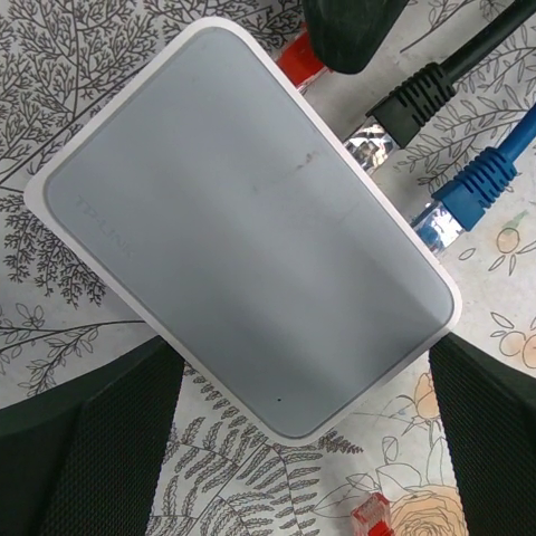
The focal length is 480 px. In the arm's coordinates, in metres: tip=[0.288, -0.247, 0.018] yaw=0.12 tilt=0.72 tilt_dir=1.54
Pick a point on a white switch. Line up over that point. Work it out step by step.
White switch: at (241, 223)
Spot straight below the gripper: (309, 333)
Error right in the picture ~ -0.019 m
Error up in the picture ~ 0.036 m
Picture right, in the arm's axes = (cos(yaw), sin(yaw)) = (cos(0.12), sin(0.12)) = (0.993, 0.120)
Picture up, in the arm's axes = (-sin(yaw), cos(yaw)) = (-0.120, 0.993)
Move = error right * picture right + error up * picture up = -0.019 * (0.993, 0.120) + 0.036 * (-0.120, 0.993) = (-0.023, 0.033) m
Target = tip + move = (0.288, -0.247) + (-0.023, 0.033) = (0.265, -0.214) m
Distance to move = sqrt((-0.023)**2 + 0.033**2) = 0.040 m
Lined up before moving (within 0.02 m)? 0.040 >= 0.02, so no
